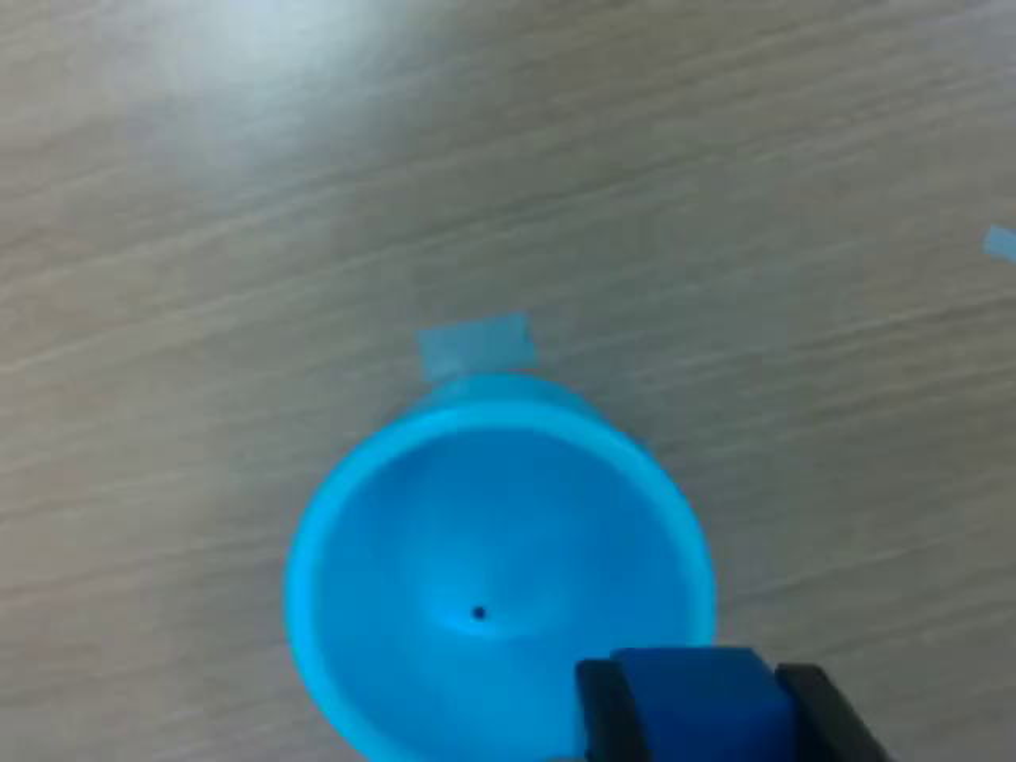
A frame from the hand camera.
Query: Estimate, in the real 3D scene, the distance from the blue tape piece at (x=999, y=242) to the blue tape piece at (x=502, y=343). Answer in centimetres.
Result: approx. 14.5 centimeters
